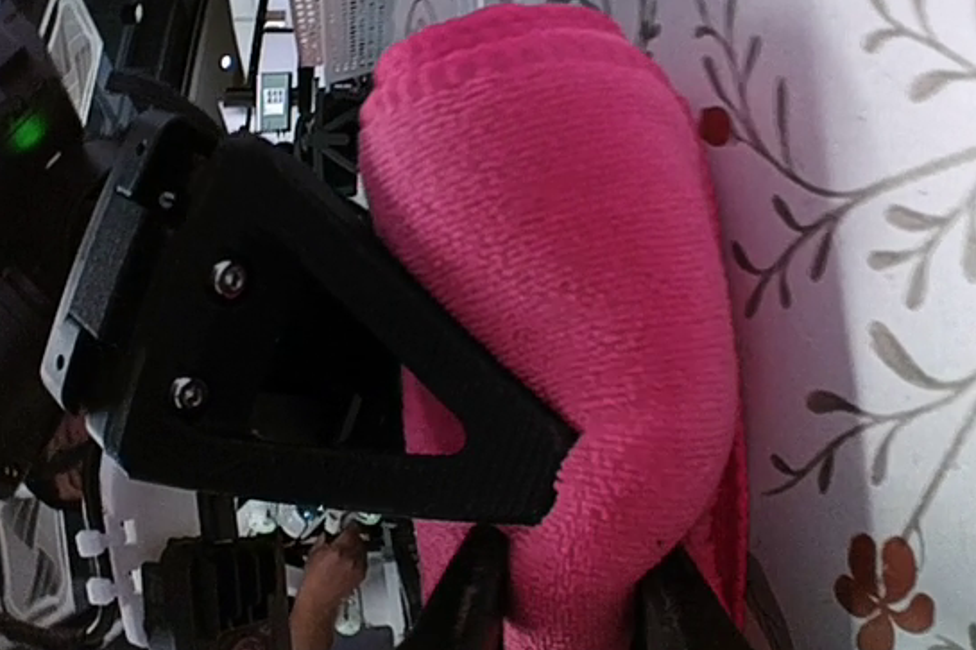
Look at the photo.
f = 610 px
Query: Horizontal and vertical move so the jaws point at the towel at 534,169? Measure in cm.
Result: left 0.5 cm, up 6.2 cm
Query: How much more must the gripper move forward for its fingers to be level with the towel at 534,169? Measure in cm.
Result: 1.1 cm
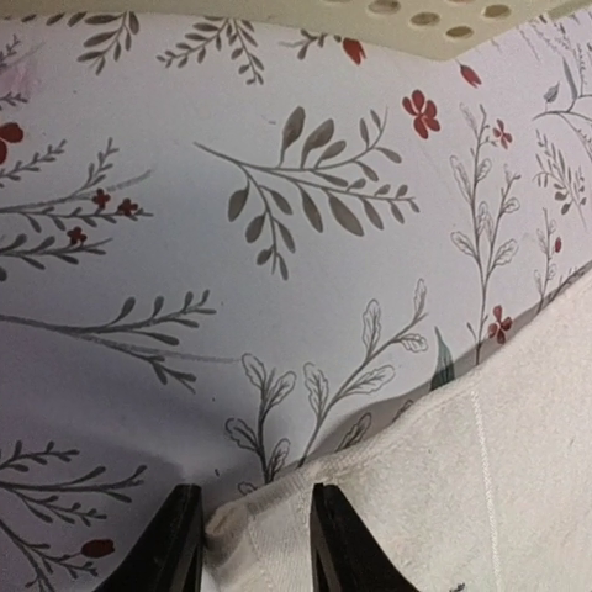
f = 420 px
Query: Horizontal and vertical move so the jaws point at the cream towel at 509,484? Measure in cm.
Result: right 10.4 cm, down 4.4 cm
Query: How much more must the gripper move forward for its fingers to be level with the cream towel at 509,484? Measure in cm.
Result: 2.9 cm
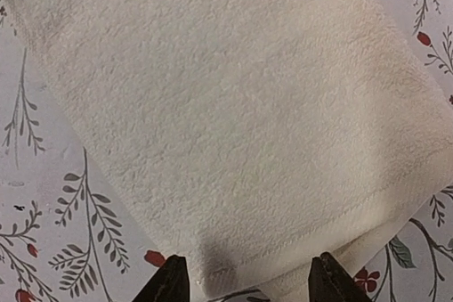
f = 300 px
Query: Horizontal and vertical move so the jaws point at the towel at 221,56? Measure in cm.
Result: left 1.0 cm, up 5.9 cm
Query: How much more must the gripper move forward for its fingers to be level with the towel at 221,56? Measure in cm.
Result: 4.8 cm
